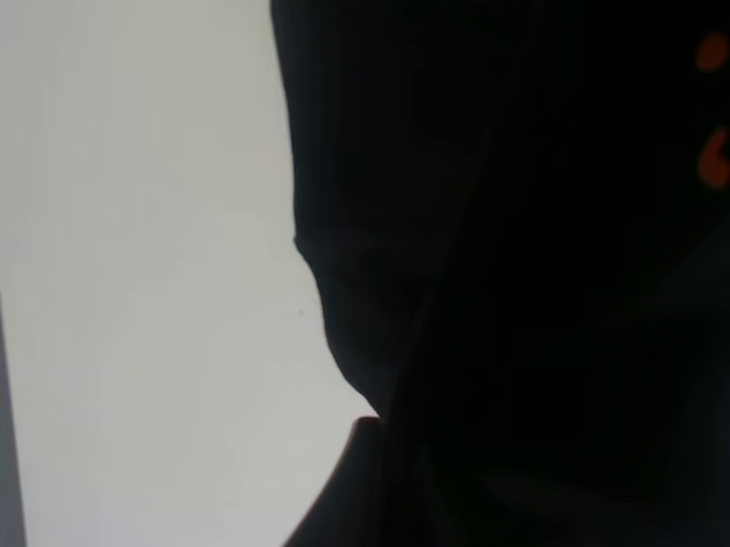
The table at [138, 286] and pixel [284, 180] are 106 millimeters apart.
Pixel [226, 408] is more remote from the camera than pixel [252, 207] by 47 millimeters.
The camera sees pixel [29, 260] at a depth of 362 millimeters.
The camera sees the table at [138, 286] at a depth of 329 millimeters.
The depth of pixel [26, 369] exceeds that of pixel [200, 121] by 114 millimeters.
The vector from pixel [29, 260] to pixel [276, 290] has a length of 155 millimeters.
